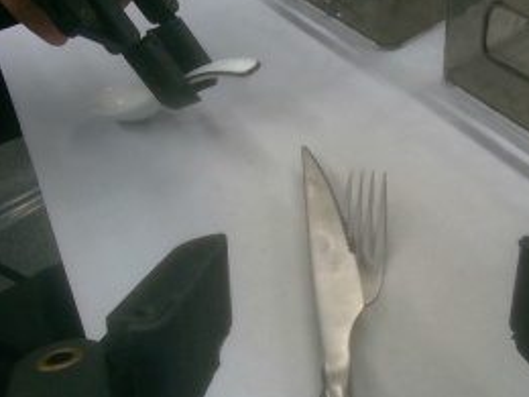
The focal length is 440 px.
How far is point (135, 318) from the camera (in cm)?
6.8
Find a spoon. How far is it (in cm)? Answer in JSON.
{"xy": [127, 102], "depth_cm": 29.9}
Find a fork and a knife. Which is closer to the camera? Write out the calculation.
Fork: at (365, 220), depth: about 22.3 cm
Knife: at (338, 298), depth: about 18.2 cm
Comparison: 18.2 < 22.3
Closer to the camera: knife
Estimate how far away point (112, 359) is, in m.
0.066
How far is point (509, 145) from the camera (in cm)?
23.9
